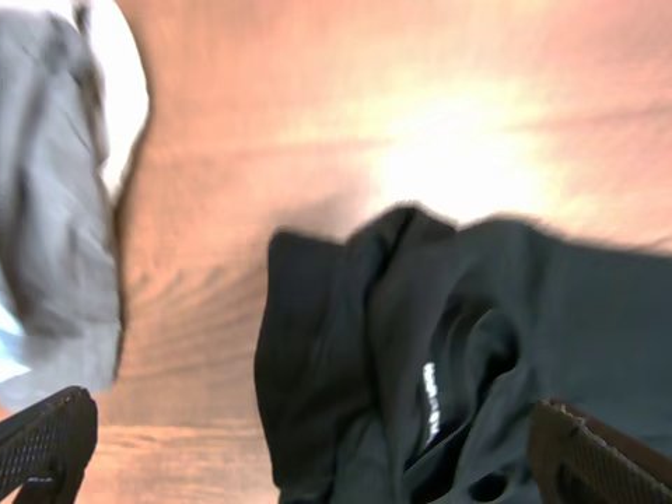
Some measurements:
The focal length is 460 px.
Suppose a half-photo thumbnail must include the part of the black garment at pixel x=492, y=317. Which half, left or right, should it show?
right
To slide the grey garment at pixel x=44, y=209 to the nearest side edge of the photo, which way should it move, left or right?
left
Does a rightward nudge carry the black garment at pixel x=492, y=317 away from the centre or toward the centre of the image?
away from the centre
